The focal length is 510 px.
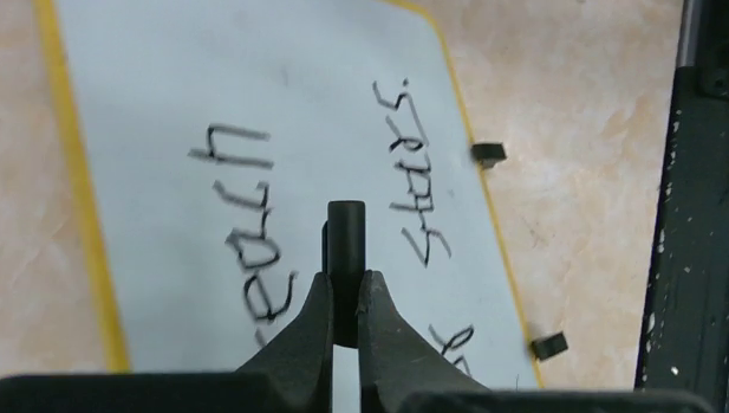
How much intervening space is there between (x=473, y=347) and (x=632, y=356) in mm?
167

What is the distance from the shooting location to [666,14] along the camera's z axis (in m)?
0.430

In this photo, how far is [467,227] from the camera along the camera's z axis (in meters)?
0.340

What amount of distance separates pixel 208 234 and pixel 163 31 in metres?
0.084

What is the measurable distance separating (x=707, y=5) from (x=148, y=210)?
46.9 cm

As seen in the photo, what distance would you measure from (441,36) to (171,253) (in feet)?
0.923

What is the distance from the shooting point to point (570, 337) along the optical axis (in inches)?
15.44

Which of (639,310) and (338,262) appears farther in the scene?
(639,310)

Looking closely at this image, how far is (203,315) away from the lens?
18.4cm

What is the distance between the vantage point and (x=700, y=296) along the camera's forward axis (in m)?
0.399

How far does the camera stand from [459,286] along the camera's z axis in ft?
1.029

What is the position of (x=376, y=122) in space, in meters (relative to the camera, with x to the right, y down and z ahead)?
(0.007, -0.048, 0.296)

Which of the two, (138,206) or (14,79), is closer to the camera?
(138,206)

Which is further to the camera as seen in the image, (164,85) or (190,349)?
(164,85)

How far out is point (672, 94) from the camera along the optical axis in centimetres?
42.5

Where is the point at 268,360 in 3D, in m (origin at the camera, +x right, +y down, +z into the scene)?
(-0.016, 0.025, 0.082)

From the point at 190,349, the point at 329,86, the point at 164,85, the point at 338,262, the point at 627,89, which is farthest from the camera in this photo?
the point at 627,89

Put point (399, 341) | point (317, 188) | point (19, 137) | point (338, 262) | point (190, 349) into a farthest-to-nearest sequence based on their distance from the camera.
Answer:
point (19, 137)
point (317, 188)
point (190, 349)
point (338, 262)
point (399, 341)

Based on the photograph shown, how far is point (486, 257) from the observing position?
348mm

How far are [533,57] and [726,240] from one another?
0.687 ft

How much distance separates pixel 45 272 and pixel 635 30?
1.662 ft

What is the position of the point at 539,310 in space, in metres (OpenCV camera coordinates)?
(0.134, 0.080, 0.393)

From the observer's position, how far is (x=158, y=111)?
193 mm
